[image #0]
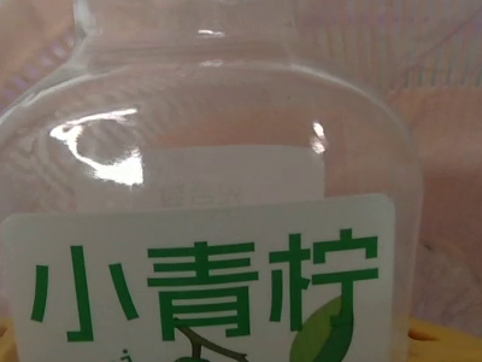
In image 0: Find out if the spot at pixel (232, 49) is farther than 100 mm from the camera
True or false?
False.
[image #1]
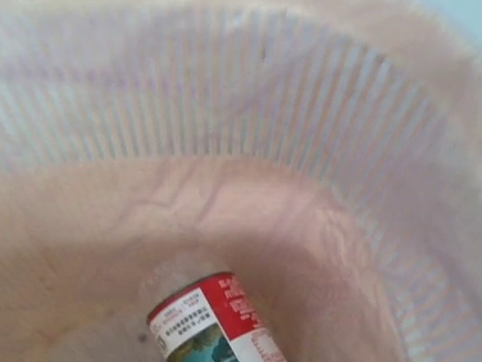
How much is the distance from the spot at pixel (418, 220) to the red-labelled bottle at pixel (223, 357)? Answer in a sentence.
The distance from the spot at pixel (418, 220) to the red-labelled bottle at pixel (223, 357) is 143 mm.
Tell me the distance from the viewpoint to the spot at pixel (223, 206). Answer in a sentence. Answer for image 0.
The distance from the camera to the spot at pixel (223, 206) is 62 mm.
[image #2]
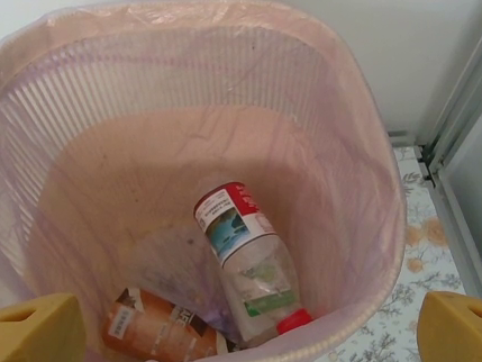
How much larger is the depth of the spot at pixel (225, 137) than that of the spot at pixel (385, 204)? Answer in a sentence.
The difference in camera distance, the spot at pixel (225, 137) minus the spot at pixel (385, 204), is 194 mm.
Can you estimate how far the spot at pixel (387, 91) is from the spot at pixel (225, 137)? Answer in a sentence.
A straight line from the spot at pixel (225, 137) to the spot at pixel (387, 91) would be 281 mm long.
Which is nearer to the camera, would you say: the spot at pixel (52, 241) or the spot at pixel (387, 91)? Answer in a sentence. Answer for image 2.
From the camera's viewpoint, the closer of the spot at pixel (52, 241) and the spot at pixel (387, 91) is the spot at pixel (52, 241).
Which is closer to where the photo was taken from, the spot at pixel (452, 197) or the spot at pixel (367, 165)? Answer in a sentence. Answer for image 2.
Between the spot at pixel (367, 165) and the spot at pixel (452, 197), the nearer to the camera turns out to be the spot at pixel (367, 165).
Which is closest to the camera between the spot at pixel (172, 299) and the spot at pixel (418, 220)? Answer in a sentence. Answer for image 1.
Of the two, the spot at pixel (172, 299) and the spot at pixel (418, 220), the one nearest the camera is the spot at pixel (418, 220).
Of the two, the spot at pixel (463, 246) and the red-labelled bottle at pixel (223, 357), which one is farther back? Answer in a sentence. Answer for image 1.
Of the pair the spot at pixel (463, 246) and the red-labelled bottle at pixel (223, 357), the one farther out is the red-labelled bottle at pixel (223, 357).
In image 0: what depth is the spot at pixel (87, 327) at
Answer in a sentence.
The camera depth at the spot at pixel (87, 327) is 61 mm.
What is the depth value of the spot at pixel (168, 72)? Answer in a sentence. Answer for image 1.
The spot at pixel (168, 72) has a depth from the camera of 194 mm.
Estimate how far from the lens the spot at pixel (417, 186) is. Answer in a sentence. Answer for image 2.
The range from the camera to the spot at pixel (417, 186) is 579 mm.
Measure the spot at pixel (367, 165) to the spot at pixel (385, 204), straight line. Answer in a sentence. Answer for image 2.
The straight-line distance between the spot at pixel (367, 165) and the spot at pixel (385, 204) is 33 mm.
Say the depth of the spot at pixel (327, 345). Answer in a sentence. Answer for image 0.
From the lens, the spot at pixel (327, 345) is about 66 mm away.
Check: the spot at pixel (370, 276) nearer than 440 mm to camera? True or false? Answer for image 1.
True.
